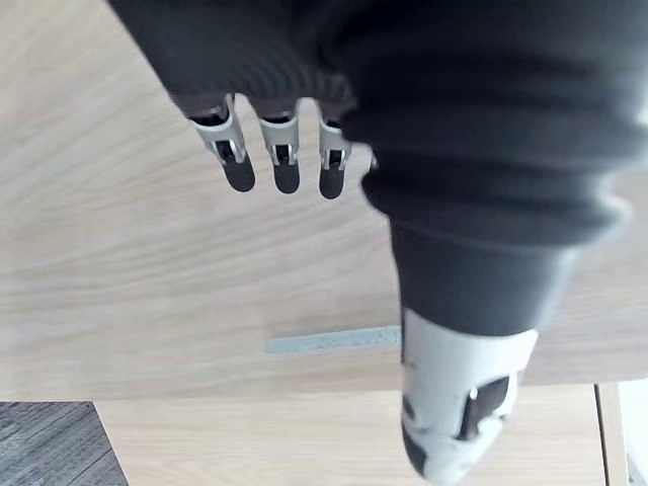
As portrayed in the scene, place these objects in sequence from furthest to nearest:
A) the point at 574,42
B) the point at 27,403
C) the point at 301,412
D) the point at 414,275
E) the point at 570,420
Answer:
the point at 27,403 > the point at 301,412 > the point at 570,420 > the point at 414,275 > the point at 574,42

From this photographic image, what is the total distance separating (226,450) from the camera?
1.567 ft

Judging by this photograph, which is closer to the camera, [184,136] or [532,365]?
[532,365]

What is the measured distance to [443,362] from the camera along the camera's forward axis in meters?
0.054

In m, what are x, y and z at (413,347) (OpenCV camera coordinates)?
(0.016, 0.019, 0.059)

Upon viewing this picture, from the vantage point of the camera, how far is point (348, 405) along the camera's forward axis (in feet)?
1.213

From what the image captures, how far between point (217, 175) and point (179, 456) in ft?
1.642

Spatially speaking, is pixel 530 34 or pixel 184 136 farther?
pixel 184 136

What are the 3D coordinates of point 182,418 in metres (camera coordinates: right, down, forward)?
(-0.238, 0.266, 0.486)

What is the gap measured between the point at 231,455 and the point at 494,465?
37.5 cm

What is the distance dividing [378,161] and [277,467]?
52.9 cm

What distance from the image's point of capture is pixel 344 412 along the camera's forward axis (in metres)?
0.377

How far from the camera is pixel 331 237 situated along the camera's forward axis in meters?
0.288

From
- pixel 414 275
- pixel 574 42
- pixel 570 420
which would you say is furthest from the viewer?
pixel 570 420

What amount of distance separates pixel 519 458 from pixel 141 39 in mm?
460

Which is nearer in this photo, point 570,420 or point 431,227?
point 431,227

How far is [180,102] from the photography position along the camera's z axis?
0.078 m

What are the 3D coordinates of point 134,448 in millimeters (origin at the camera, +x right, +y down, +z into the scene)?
(-376, 373, 576)

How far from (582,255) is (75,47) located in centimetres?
54.8

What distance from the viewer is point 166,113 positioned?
0.339 metres

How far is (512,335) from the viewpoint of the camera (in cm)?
5.1

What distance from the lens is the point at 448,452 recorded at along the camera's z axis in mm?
62
